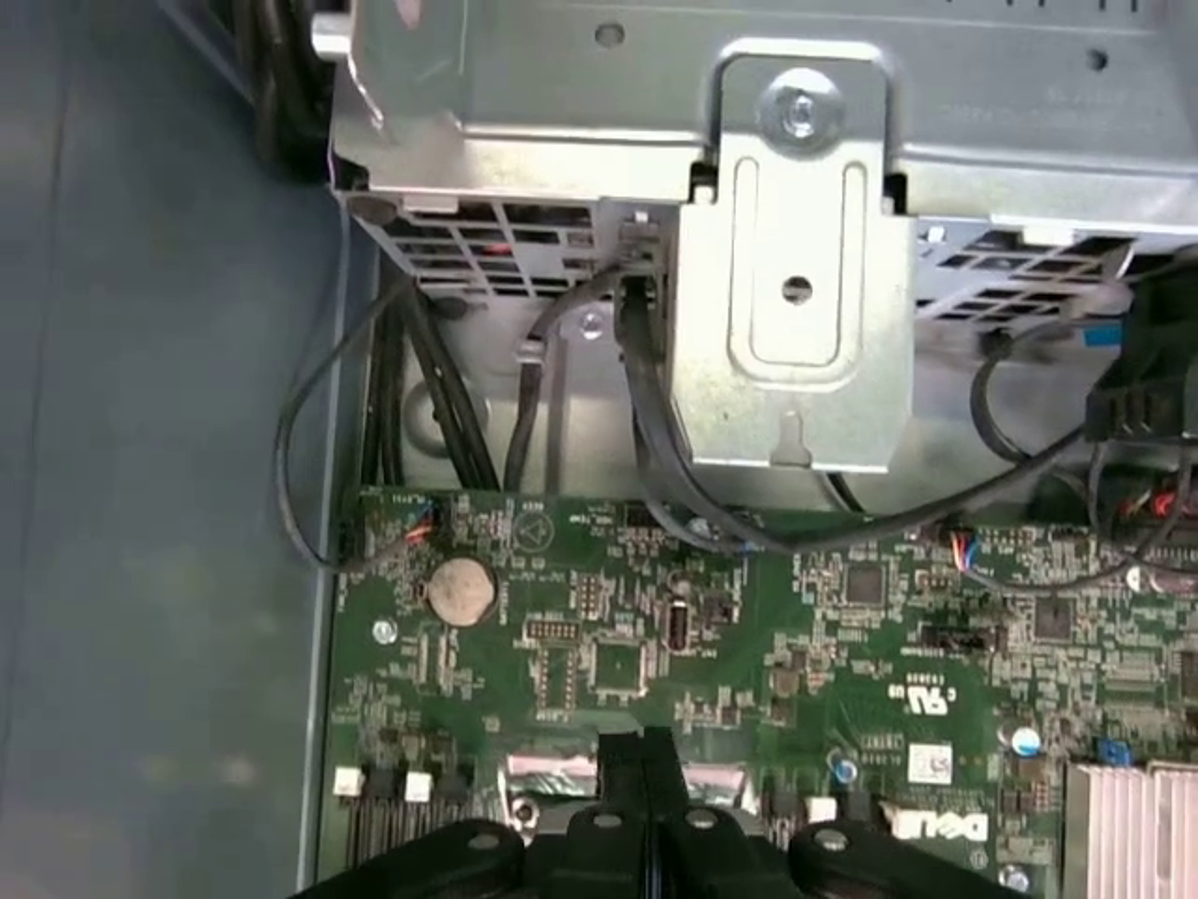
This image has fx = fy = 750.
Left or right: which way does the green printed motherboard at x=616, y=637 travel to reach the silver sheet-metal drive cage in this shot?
right
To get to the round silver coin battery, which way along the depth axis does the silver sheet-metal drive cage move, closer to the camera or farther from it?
farther
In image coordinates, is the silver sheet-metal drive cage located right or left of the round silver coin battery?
right
